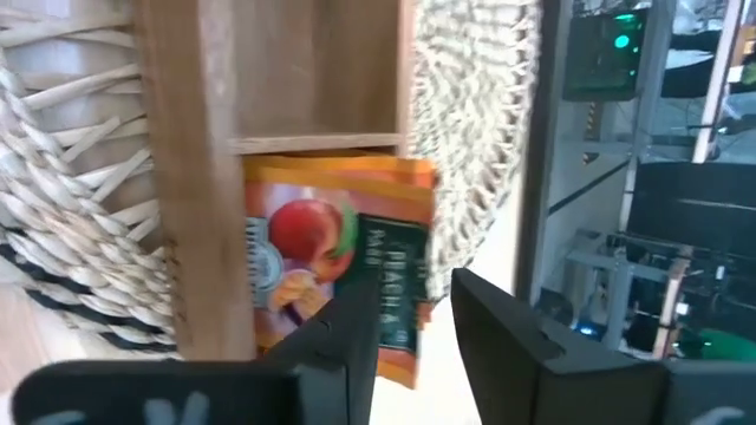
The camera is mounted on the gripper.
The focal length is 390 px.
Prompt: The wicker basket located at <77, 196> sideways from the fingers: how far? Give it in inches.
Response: 4.1 to the left

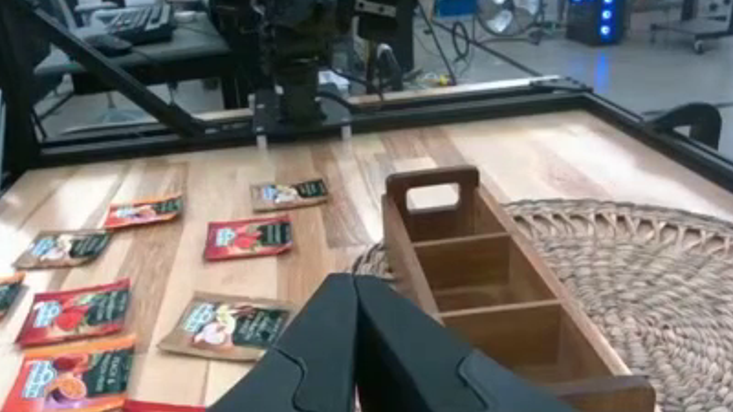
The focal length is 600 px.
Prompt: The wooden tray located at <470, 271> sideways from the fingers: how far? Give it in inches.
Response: 4.0 to the right

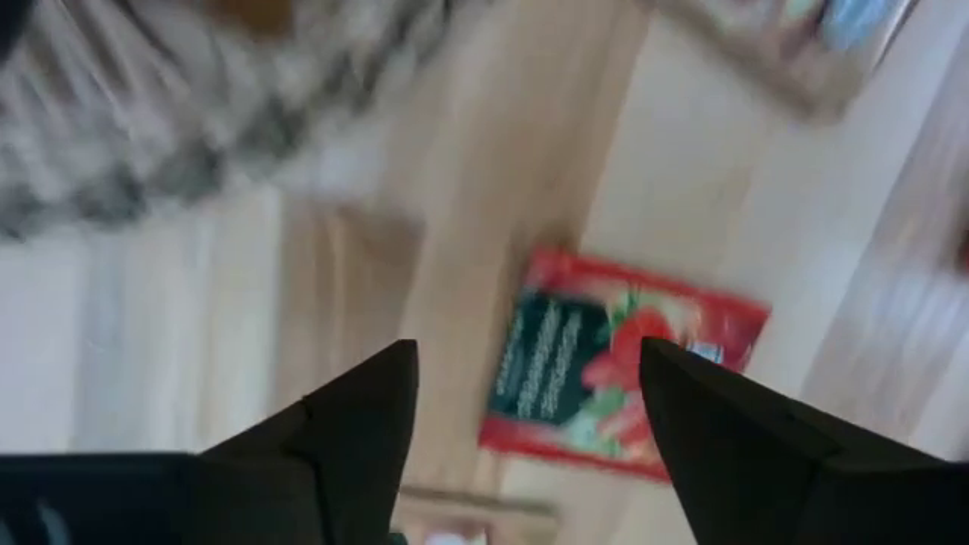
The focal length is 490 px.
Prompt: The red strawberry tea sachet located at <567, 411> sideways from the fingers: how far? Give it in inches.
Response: 0.6 to the right

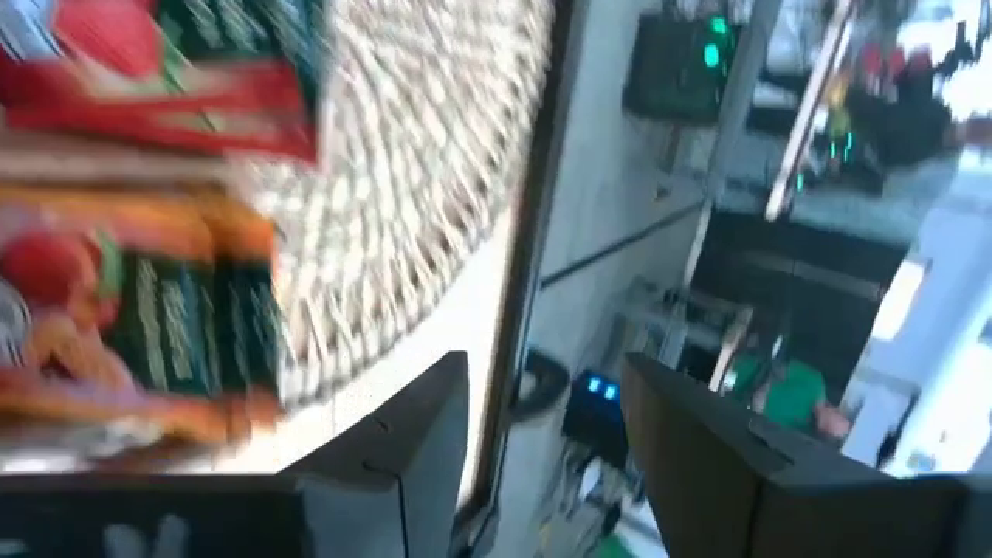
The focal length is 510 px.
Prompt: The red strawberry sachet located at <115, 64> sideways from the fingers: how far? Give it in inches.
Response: 3.9 to the left

